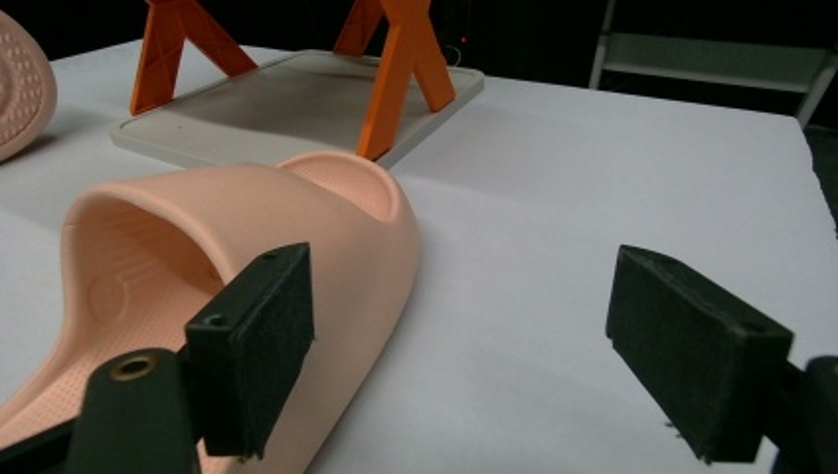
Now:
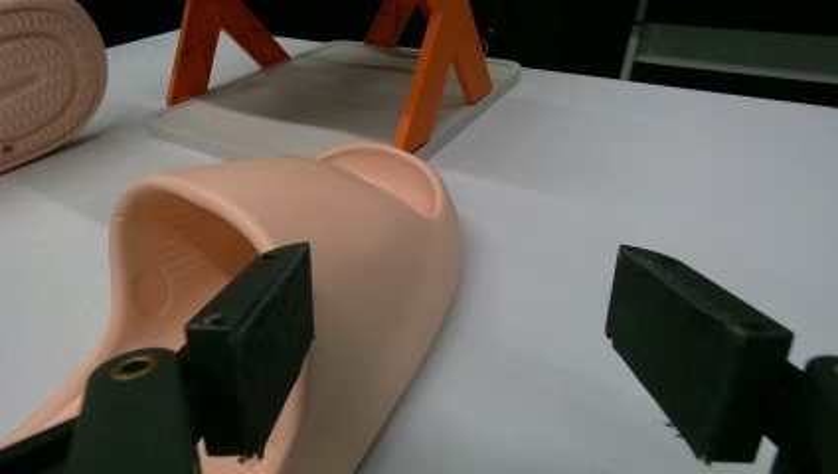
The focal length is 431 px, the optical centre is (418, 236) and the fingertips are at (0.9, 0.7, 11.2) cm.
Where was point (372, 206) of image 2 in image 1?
[329, 212]
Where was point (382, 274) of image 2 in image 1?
[333, 276]
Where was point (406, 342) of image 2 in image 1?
[360, 341]
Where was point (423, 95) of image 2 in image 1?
[384, 104]
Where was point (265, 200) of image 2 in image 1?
[220, 208]
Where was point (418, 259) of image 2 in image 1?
[370, 261]
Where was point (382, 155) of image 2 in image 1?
[341, 162]
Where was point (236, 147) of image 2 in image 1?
[199, 155]
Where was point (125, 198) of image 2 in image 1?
[76, 206]
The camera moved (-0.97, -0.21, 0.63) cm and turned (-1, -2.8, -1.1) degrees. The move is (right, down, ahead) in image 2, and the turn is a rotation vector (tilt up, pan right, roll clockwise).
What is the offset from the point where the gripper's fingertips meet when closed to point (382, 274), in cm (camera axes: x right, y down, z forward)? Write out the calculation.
Same point in image 1: (333, 276)
Lens distortion: small
Corrected for the turn = (333, 276) rotated by (1, 2.8, 1.1) degrees = (354, 267)
Shift in x = 354 - 382 = -28 px
Pixels from centre = 354 - 418 = -64 px
Depth = (focal length * move right - pixels from centre * move ahead) / shift = (431 * (-0.97) - (-64) * 0.63) / (-28) = (-418.07 - (-40.32)) / (-28) = -377.75 / (-28) = 13.5 cm
Right of the camera = (x - centre x) * depth / focal length = (382 - 418) * 13.5 / 431 = -1.1 cm
Down from the camera = (y - centre y) * depth / focal length = (274 - 236) * 13.5 / 431 = 1.2 cm
Offset = (right, down, depth) - fingertips = (-1.1, 1.2, 13.5) - (0.9, 0.7, 11.2) = (-2.0, 0.5, 2.3) cm
Between the fingers? no
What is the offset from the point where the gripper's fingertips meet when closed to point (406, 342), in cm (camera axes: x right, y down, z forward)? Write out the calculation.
Same point in image 1: (360, 341)
Lens distortion: small
Corrected for the turn = (360, 341) rotated by (1, 2.8, 1.1) degrees = (380, 332)
Shift in x = 380 - 406 = -26 px
Pixels from centre = 380 - 418 = -38 px
Depth = (focal length * move right - pixels from centre * move ahead) / shift = (431 * (-0.97) - (-38) * 0.63) / (-26) = (-418.07 - (-23.94)) / (-26) = -394.13 / (-26) = 15.2 cm
Right of the camera = (x - centre x) * depth / focal length = (406 - 418) * 15.2 / 431 = -0.4 cm
Down from the camera = (y - centre y) * depth / focal length = (342 - 236) * 15.2 / 431 = 3.7 cm
Offset = (right, down, depth) - fingertips = (-0.4, 3.7, 15.2) - (0.9, 0.7, 11.2) = (-1.3, 3.0, 4.0) cm
Between the fingers? no
